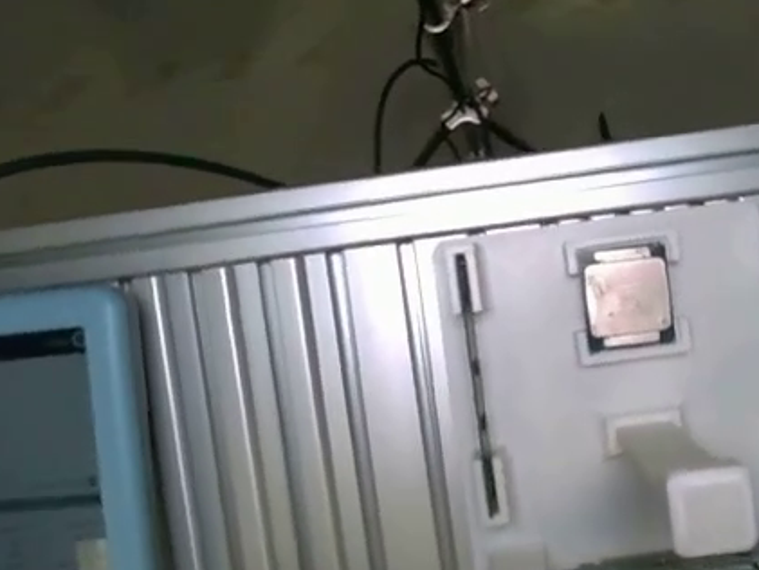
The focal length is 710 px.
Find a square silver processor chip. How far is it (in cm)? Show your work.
Pixel: (626, 278)
Edge pixels: (622, 247), (632, 345)
Size in pixels = sqrt((632 - 622)^2 + (345 - 247)^2) = 99 px
Actual size ≈ 5.1 cm
Distance = focal length * actual size / size in pixels = 710 * 5.1 / 99 = 36.6 cm
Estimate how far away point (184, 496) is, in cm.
39.8
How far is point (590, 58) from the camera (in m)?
1.235
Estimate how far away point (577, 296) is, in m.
0.380
